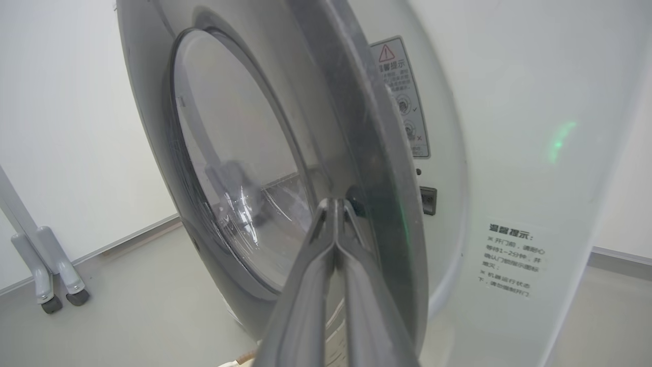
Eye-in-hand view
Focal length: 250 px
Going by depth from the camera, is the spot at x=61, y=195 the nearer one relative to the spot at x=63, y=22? nope
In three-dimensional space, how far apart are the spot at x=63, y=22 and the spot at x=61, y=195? 54.2 cm
